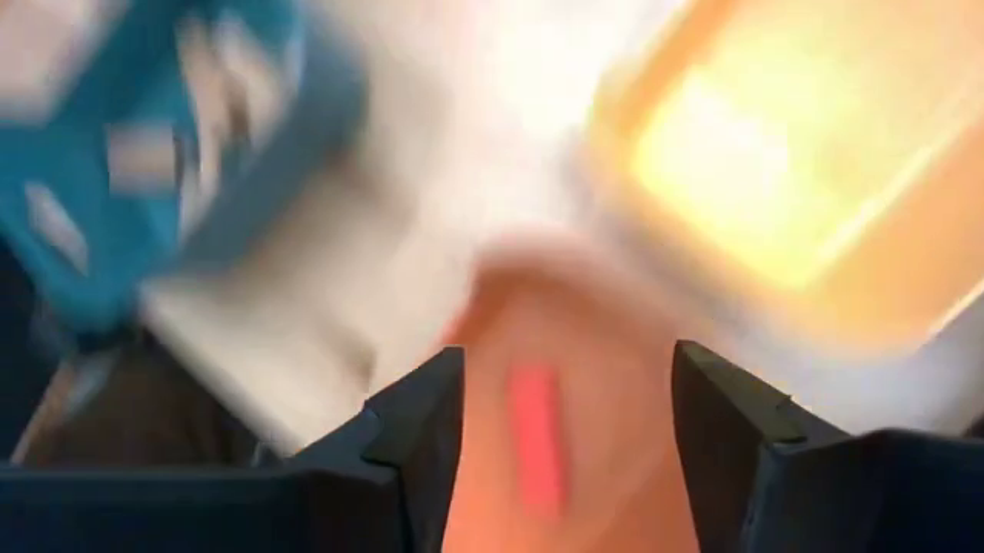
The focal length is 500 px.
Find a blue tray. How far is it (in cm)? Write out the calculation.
Pixel: (128, 92)
Opposite edges: (90, 58), (255, 237)
Apparent size = √((255 - 90)² + (237 - 58)²) = 243 px
Physical size ≈ 13.7 cm
Distance = focal length × physical size / apparent size = 500 × 13.7 / 243 = 28.2 cm
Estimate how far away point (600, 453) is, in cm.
26.9
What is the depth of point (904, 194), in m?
0.22
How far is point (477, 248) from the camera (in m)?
0.28
